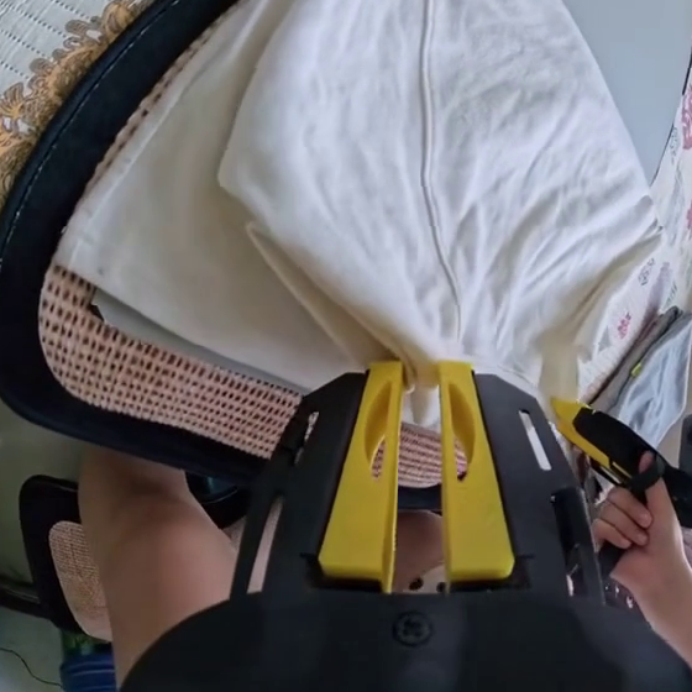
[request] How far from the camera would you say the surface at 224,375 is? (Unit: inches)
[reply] roughly 9 in
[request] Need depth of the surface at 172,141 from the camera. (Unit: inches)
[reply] roughly 6 in
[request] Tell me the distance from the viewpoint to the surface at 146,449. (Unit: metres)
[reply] roughly 0.25 m
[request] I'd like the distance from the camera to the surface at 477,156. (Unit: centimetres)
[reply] roughly 23 cm
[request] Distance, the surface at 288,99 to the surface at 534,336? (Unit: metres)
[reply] roughly 0.32 m
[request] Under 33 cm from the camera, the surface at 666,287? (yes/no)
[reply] no
